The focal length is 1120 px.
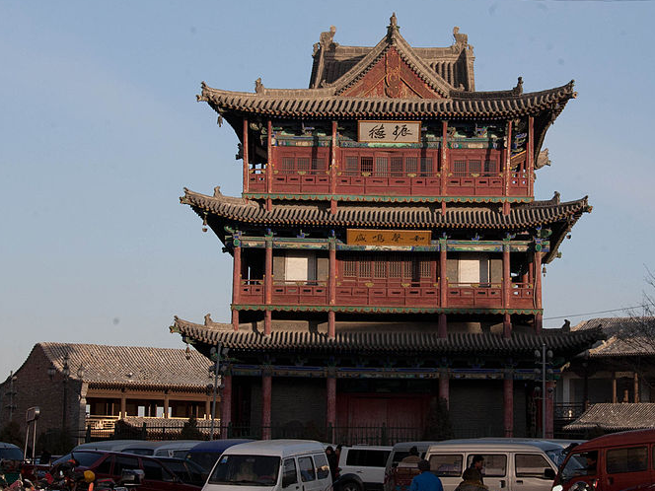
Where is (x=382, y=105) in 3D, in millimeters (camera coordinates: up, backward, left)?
(5399, -43163, -2112)

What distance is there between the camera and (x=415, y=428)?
42594 mm

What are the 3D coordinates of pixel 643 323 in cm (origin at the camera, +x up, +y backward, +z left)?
(-421, -5957, -1701)

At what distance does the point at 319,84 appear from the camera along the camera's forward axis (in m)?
47.9

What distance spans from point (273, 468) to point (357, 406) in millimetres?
23054

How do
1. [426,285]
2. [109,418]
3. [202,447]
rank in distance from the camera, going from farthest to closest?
[109,418] > [426,285] > [202,447]

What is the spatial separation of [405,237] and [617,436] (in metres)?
21.9

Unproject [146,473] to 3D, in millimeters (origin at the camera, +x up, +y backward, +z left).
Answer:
(-5327, -26308, 4214)

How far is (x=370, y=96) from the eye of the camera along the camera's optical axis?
145 ft

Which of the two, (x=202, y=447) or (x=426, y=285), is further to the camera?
(x=426, y=285)

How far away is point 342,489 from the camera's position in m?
33.5

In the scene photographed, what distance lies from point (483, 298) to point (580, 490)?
29.5m

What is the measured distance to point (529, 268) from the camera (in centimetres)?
4331

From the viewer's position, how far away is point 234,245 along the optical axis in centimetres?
4258

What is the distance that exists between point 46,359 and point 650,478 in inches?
2038

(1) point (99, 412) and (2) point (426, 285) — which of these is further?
(1) point (99, 412)

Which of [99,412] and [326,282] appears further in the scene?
[99,412]

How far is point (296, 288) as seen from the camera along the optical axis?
139 ft

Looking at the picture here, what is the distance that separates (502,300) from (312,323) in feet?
23.9

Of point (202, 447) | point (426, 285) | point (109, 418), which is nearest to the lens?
point (202, 447)

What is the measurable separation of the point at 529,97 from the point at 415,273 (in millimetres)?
8004

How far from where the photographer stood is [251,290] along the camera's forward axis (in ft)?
138

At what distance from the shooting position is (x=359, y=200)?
42723 millimetres
